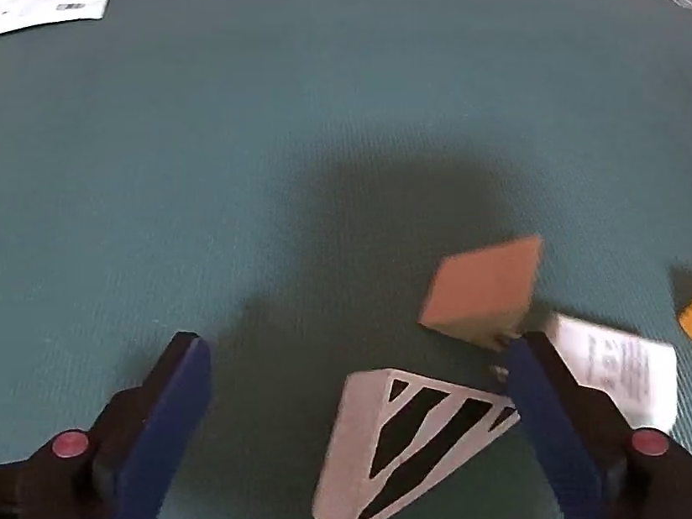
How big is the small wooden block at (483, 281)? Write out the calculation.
True size ≈ 3.4 cm
Edge pixels: (464, 341), (496, 243)
Size in the image = √((496 − 464)² + (341 − 243)²) = 103 px
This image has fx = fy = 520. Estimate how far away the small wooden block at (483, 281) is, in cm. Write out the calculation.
Distance from the camera = focal length × true size ÷ size in the image = 520 × 3.4 ÷ 103 = 17.2 cm
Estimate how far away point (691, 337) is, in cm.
16.3
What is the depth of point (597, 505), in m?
0.064
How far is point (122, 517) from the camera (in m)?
0.061
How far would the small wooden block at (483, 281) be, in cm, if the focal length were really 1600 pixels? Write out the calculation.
Distance from the camera = focal length × true size ÷ size in the image = 1600 × 3.4 ÷ 103 = 52.8 cm
